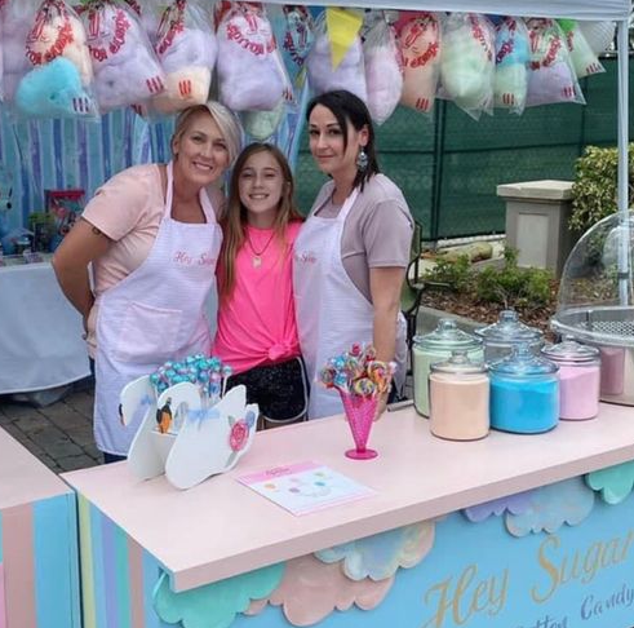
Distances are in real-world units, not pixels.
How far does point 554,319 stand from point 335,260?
2.37ft

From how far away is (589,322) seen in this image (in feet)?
8.88

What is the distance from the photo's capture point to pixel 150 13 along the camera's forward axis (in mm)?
2153

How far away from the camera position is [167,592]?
1.56 m

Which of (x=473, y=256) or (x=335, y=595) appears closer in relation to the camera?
(x=335, y=595)

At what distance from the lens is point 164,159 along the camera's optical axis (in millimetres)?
5073

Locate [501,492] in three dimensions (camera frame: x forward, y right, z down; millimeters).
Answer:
(1942, 364, 353)

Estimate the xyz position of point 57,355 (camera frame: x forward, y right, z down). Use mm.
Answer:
(4511, -1222, 198)

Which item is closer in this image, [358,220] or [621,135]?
[358,220]

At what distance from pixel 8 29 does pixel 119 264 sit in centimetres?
60

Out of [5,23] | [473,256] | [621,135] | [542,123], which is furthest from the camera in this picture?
[542,123]

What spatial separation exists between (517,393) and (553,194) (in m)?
4.84

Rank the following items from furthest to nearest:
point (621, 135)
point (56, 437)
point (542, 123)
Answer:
1. point (542, 123)
2. point (56, 437)
3. point (621, 135)

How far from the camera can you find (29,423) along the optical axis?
14.2 ft

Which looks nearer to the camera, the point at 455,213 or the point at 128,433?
the point at 128,433

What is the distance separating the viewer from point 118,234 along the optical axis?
88.2 inches

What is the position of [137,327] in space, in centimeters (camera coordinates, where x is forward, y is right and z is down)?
(234, -44, 3)

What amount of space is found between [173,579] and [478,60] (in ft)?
5.29

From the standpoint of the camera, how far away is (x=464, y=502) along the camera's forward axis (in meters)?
1.88

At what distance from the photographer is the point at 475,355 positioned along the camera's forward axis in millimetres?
2221

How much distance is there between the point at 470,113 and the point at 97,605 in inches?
66.5

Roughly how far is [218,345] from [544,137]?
7.27 metres

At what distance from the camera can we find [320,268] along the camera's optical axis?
2372 mm
